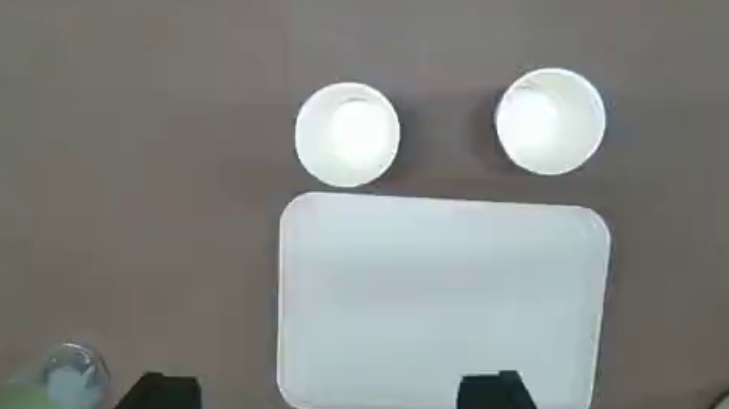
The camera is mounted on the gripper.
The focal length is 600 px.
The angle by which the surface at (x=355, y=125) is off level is 6 deg.
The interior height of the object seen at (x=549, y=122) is 10 cm.
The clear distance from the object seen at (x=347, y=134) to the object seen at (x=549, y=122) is 9 cm.
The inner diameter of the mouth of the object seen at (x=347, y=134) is 7 cm.
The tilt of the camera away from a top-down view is 10 deg.
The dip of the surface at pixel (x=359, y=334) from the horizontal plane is 0 deg.
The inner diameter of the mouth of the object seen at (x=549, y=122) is 7 cm.
